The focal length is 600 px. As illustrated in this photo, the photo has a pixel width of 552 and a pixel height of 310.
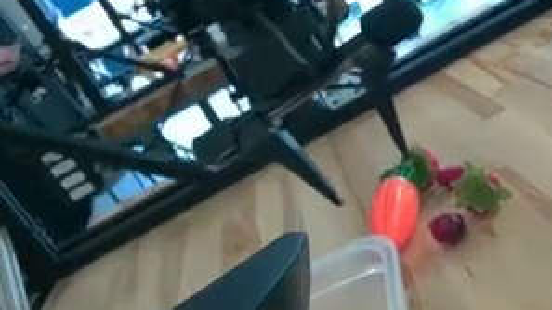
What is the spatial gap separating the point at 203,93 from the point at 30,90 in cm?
64.2

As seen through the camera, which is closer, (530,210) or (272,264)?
(272,264)

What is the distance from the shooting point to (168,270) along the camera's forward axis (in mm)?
640

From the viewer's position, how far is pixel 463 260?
0.383 metres

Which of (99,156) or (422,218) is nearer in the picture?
(422,218)

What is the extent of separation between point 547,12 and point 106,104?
1592 mm

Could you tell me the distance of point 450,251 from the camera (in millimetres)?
401

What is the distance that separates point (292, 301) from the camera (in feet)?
0.295

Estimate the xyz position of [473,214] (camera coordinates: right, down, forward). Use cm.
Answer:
(14.2, 4.3, 42.3)

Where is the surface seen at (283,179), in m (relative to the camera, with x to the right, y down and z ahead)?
(0.011, 0.027, 0.691)

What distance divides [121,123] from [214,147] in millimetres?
1526

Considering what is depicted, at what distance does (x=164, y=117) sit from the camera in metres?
1.944

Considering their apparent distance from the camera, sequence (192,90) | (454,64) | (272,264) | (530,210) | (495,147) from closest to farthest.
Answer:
(272,264), (530,210), (495,147), (454,64), (192,90)

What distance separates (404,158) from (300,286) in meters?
0.407

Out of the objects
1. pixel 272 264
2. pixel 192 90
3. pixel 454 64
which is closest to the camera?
pixel 272 264

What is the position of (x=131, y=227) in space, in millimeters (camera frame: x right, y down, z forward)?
(-169, 88, 780)

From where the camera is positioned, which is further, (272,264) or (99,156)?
(99,156)

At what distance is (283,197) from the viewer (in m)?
0.642

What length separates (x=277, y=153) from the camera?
0.424 meters

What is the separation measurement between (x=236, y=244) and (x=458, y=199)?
9.79 inches

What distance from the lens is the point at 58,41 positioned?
2188 mm

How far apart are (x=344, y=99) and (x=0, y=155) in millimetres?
424

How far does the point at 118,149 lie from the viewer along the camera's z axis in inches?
31.45
